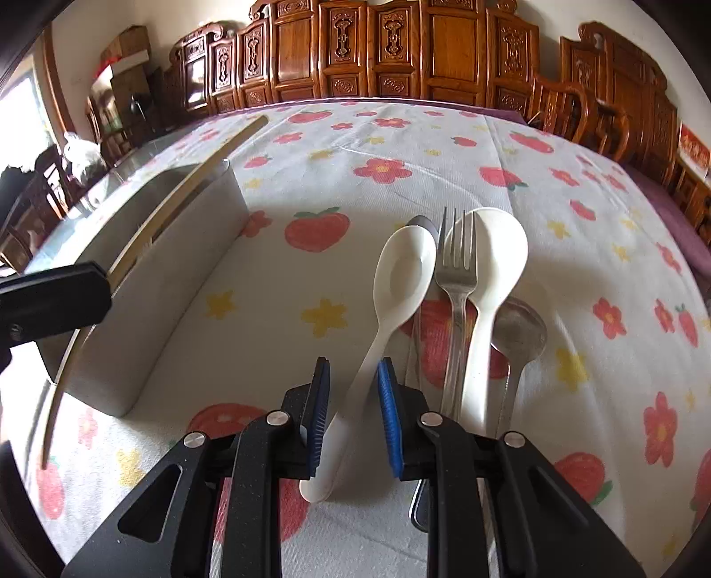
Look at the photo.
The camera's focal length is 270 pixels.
I'd like to know which is nearer the camera: the surface at (308, 432) or the surface at (395, 198).
the surface at (308, 432)
Work out whether the surface at (439, 140) or the surface at (400, 389) is the more distant one.
the surface at (439, 140)
Would you say the surface at (359, 68) or the surface at (407, 265) is farther from the camera?
the surface at (359, 68)
